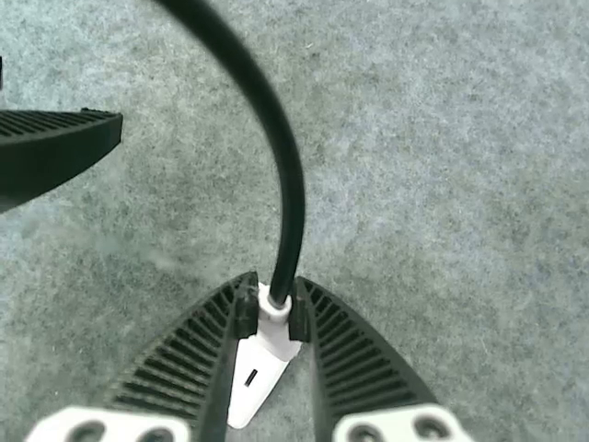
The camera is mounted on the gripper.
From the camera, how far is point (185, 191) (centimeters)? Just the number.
19.6
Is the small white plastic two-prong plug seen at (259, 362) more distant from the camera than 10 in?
No
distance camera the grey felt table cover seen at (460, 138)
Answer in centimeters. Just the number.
19.6
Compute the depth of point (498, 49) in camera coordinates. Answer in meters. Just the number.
0.204
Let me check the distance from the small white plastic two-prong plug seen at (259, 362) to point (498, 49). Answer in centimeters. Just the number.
18.3
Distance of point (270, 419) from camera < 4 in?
No
